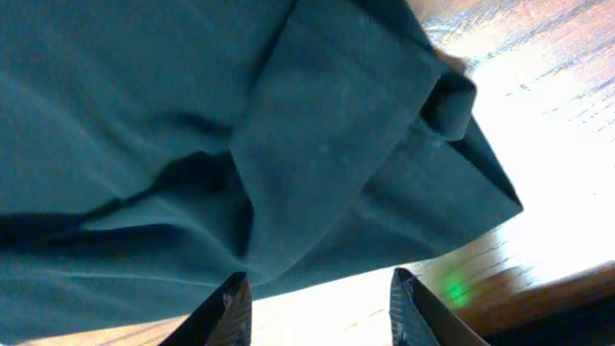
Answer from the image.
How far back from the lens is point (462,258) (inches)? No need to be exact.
approximately 8 inches
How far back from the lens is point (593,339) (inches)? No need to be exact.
approximately 7 inches
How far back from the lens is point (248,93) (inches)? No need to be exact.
approximately 7 inches
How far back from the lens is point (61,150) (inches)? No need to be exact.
approximately 9 inches
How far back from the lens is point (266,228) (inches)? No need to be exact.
approximately 8 inches
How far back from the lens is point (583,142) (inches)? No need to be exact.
approximately 6 inches
